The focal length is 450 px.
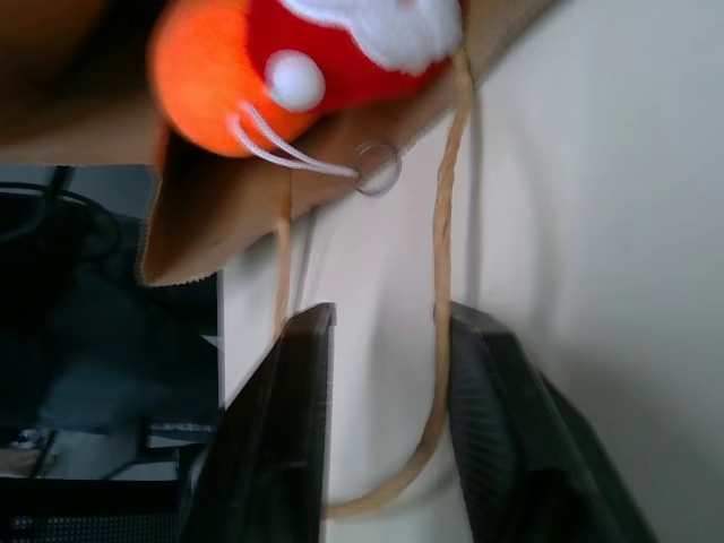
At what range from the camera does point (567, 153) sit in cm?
9.9

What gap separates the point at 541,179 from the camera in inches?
4.02

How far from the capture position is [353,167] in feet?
0.48

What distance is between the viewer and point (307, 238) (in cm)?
18.2

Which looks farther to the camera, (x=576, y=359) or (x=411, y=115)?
(x=411, y=115)

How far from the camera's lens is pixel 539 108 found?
10.5cm

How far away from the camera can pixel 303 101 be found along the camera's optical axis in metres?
0.11

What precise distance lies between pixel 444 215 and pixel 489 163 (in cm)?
1.7

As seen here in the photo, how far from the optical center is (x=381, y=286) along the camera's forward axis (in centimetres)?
13.6

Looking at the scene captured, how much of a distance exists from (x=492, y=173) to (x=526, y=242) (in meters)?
0.02

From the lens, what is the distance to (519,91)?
0.358 feet

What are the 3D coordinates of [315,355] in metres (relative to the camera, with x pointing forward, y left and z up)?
(0.075, 0.007, -0.014)

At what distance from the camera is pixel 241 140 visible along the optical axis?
125 mm

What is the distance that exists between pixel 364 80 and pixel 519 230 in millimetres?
52

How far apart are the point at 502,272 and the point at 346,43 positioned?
0.210 ft

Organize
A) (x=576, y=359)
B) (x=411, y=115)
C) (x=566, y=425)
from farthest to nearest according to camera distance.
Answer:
(x=411, y=115) → (x=576, y=359) → (x=566, y=425)

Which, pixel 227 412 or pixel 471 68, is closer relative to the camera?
pixel 227 412

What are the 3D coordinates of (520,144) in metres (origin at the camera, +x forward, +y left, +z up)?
(0.107, -0.040, 0.030)

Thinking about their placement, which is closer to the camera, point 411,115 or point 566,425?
point 566,425

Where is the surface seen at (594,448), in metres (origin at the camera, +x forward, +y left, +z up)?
(0.062, -0.034, -0.025)

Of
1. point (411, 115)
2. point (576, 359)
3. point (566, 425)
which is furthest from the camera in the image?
point (411, 115)

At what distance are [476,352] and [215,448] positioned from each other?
0.140 ft

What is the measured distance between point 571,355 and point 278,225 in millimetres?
103
